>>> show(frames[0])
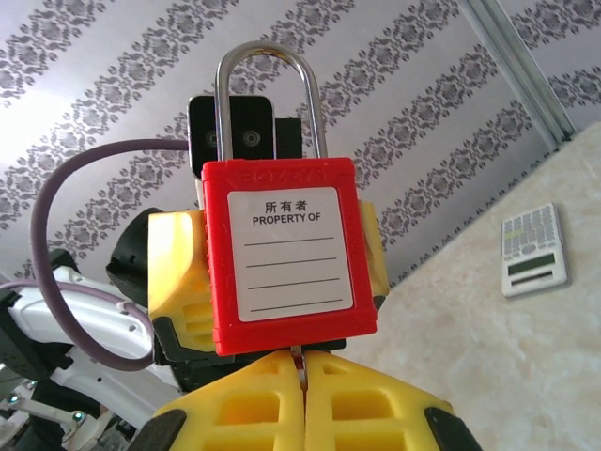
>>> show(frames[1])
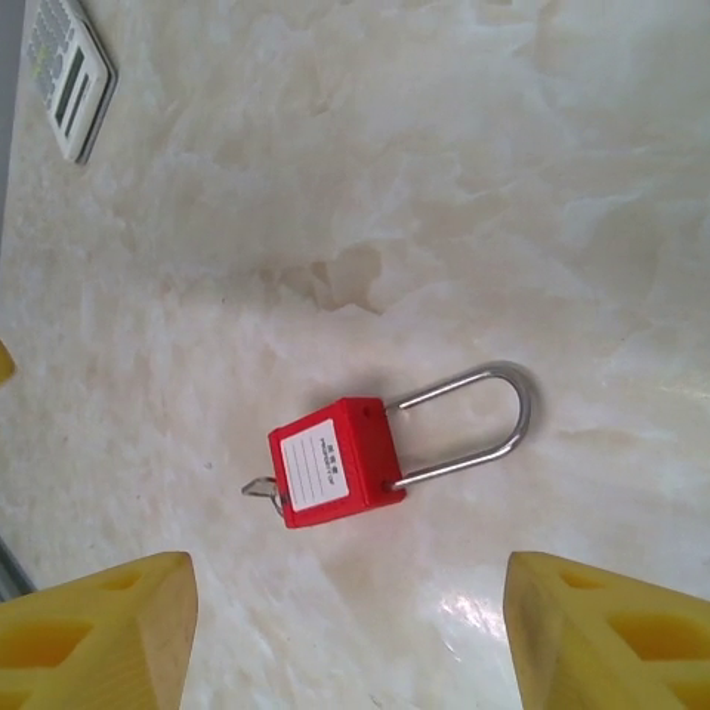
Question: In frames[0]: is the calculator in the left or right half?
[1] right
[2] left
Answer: 1

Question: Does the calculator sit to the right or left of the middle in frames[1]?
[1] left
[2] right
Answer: 1

